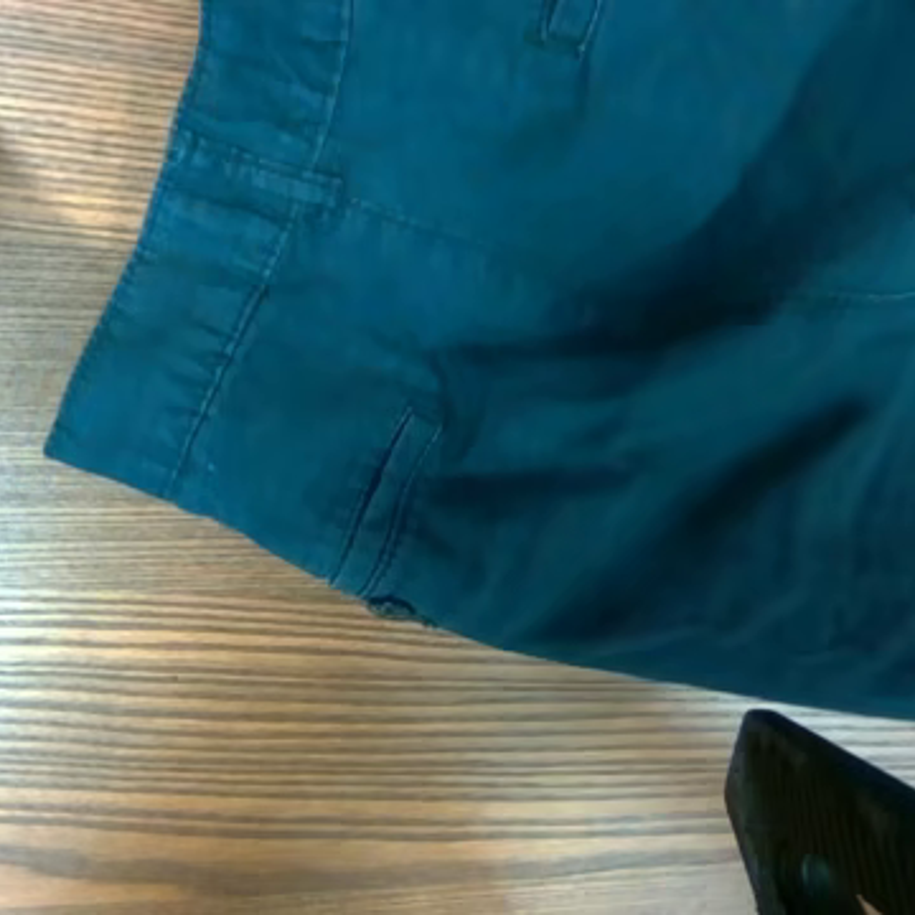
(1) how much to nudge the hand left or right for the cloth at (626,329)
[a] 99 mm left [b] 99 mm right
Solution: [b]
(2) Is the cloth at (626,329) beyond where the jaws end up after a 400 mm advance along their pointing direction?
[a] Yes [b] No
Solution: [b]
